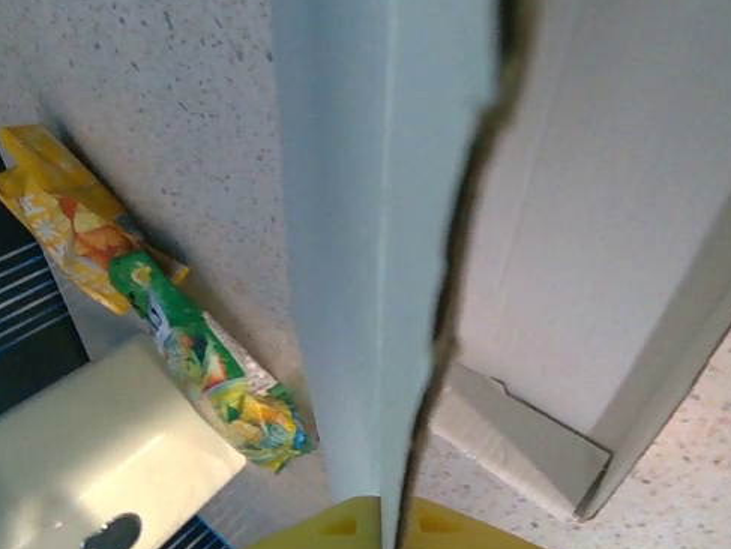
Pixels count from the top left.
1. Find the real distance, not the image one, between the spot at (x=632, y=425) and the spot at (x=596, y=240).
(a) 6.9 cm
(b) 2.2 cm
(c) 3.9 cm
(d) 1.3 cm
a
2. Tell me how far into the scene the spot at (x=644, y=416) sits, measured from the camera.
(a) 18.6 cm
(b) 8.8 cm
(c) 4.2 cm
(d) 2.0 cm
a
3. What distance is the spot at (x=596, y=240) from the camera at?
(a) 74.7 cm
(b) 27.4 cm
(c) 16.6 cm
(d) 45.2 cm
c
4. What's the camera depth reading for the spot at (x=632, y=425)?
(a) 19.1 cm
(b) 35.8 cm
a
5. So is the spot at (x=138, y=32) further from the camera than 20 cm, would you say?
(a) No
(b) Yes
b
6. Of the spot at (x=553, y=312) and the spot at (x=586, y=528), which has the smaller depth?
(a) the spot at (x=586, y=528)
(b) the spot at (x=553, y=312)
b
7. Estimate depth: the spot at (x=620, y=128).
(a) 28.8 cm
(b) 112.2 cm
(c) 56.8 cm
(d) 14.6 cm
d
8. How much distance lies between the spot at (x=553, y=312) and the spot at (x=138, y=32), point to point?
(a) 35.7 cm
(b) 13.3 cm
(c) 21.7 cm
c
